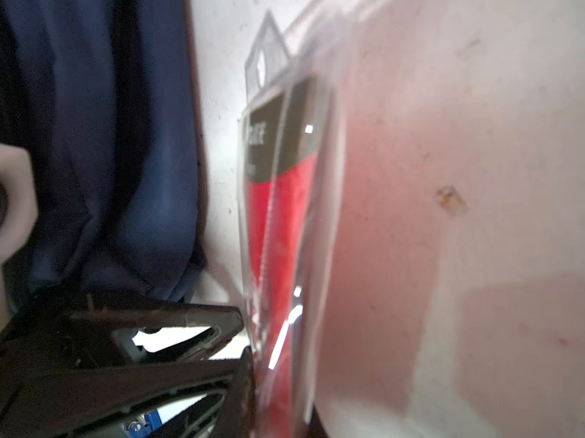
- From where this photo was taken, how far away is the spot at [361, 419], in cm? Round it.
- Close to 10 cm.
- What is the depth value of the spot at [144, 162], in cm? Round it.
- Around 12 cm.
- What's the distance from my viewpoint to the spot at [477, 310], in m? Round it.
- Around 0.07 m.
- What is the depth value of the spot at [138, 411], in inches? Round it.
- Approximately 4 in.
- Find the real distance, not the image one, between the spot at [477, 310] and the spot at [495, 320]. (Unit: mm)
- That's roughly 4 mm.
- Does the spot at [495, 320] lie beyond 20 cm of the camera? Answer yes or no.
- No
